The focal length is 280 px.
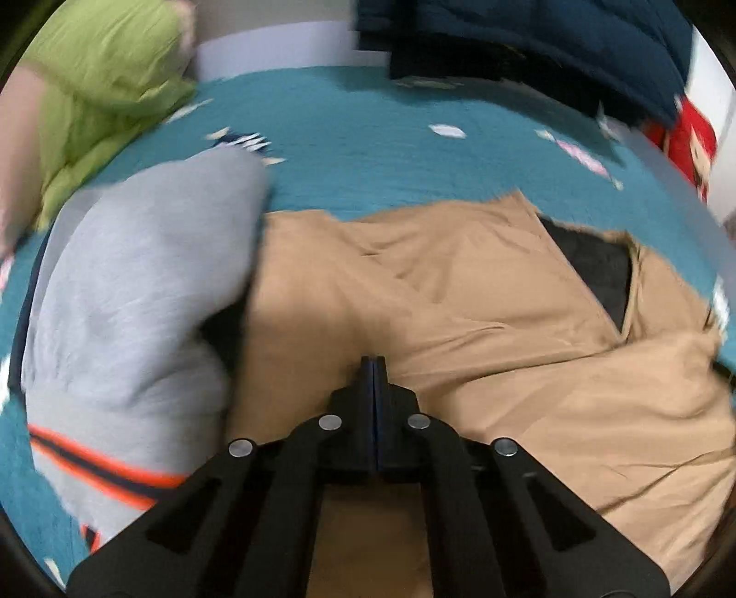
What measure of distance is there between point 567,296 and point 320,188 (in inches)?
7.82

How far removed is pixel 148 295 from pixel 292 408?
71 millimetres

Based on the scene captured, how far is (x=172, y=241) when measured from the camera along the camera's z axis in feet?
0.320

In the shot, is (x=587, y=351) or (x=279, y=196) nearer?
(x=587, y=351)

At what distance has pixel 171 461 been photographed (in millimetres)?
63

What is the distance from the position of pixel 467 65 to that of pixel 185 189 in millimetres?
509

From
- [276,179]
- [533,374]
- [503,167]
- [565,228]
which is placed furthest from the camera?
[503,167]

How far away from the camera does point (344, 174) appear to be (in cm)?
23.2

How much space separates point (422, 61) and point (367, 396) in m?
0.471

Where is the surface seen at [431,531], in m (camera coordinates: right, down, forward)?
(0.014, 0.051, 0.044)

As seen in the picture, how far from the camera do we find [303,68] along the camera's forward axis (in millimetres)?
505

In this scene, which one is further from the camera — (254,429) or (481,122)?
(481,122)

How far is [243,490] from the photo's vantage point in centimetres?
5.1

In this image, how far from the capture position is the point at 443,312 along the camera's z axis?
0.425ft

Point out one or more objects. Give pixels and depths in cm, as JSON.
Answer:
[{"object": "tan jacket", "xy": [460, 295], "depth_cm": 13.6}]

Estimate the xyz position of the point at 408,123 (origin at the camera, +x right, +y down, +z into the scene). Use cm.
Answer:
(5.0, -21.8, 30.7)

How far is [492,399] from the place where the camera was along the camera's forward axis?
10.4cm

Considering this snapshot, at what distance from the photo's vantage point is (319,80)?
0.432m
